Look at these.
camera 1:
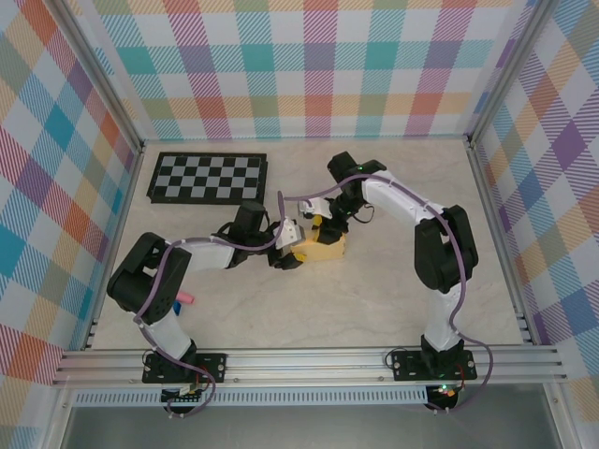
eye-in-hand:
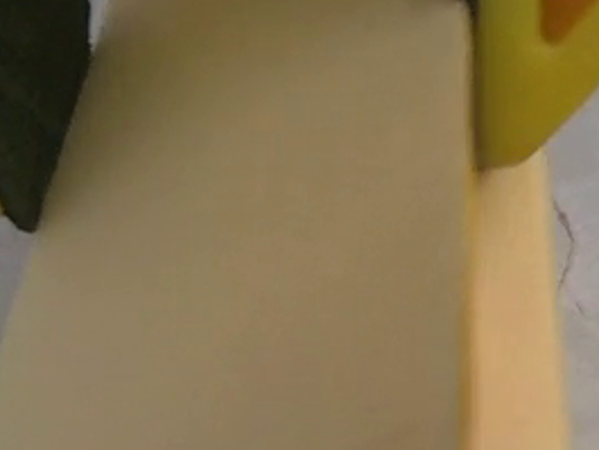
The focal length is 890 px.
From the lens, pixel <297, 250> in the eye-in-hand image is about 0.060 m away.
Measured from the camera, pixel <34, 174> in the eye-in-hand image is 0.077 m away.
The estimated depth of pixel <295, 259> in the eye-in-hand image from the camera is 0.059 m.
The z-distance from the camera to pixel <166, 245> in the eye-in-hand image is 0.065 m.
